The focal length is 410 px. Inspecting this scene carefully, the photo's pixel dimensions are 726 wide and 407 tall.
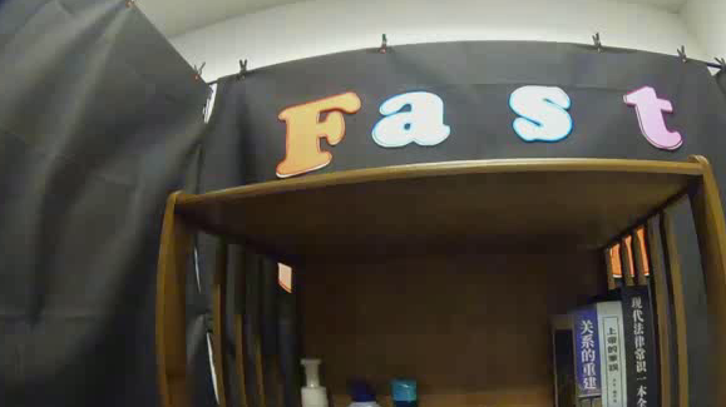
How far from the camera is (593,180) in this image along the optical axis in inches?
16.02

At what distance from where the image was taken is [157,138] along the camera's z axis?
1373 millimetres

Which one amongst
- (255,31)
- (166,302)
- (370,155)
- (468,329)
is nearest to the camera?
(166,302)

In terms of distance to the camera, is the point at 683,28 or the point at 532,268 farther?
the point at 683,28

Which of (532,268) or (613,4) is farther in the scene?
(613,4)

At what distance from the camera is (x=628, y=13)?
1529 mm

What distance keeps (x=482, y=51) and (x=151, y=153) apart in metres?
1.257

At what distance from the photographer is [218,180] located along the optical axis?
1560mm

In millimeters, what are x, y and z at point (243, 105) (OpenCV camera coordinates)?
(-524, -495, 1675)

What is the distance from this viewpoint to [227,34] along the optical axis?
2.043m

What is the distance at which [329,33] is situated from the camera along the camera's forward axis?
180.3 centimetres

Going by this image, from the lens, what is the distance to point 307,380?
2.137 feet

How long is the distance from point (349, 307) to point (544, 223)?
0.395 m

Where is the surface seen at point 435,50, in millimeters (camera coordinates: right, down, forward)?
(235, -705, 1513)

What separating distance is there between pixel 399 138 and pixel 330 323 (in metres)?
0.835

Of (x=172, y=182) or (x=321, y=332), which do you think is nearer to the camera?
(x=321, y=332)

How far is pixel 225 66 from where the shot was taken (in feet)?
6.209

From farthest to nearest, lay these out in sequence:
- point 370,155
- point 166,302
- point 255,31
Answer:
point 255,31, point 370,155, point 166,302

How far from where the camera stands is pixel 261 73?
172.8cm

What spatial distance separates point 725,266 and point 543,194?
232mm

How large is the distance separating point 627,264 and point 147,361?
1207mm

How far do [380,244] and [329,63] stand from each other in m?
1.243

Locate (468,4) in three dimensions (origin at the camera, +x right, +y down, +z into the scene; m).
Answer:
(0.395, -1.119, 1.704)
